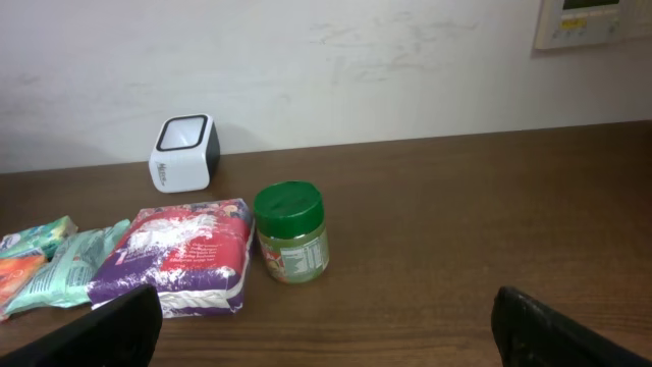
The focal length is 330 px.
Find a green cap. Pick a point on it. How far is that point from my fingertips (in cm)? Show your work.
Where the fingertips would meet: pixel (322, 303), depth ≈ 9.5 cm
Green cap: pixel (288, 205), depth ≈ 30.5 cm
Forward = object depth - fingertip depth = 30.5 - 9.5 = 21.0 cm
Right of the fingertips ≈ -3.1 cm
Down from the fingertips ≈ -1.4 cm
Straight-line distance = √(forward² + right² + down²) = √(21.0² + (-3.1)² + (-1.4)²) = 21.3 cm
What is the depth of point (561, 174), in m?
0.464
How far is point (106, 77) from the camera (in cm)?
57.4
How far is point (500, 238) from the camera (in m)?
0.363
